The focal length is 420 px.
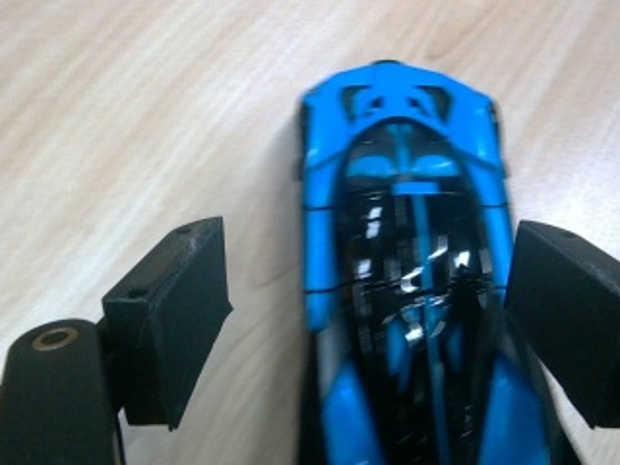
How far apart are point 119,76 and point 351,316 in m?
0.139

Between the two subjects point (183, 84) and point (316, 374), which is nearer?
point (316, 374)

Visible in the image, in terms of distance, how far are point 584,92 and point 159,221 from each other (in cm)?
17.5

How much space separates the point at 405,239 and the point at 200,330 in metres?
0.060

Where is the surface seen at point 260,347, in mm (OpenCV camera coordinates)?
(-16, 37, 136)

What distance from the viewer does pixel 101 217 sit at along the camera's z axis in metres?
0.153

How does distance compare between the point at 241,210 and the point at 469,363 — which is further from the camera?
the point at 241,210

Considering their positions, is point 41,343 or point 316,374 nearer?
point 41,343

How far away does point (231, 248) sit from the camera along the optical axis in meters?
0.148

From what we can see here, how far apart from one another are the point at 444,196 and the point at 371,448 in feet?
0.231

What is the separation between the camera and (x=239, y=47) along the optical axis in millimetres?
178

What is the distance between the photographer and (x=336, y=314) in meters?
0.113

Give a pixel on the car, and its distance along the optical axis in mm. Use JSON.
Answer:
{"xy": [402, 241], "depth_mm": 116}

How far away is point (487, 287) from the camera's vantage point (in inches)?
4.18

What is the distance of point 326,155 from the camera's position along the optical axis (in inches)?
5.19

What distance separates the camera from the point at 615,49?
0.569 ft

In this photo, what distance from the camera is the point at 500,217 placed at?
124mm

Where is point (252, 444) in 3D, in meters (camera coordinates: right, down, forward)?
(-0.017, 0.064, 0.127)
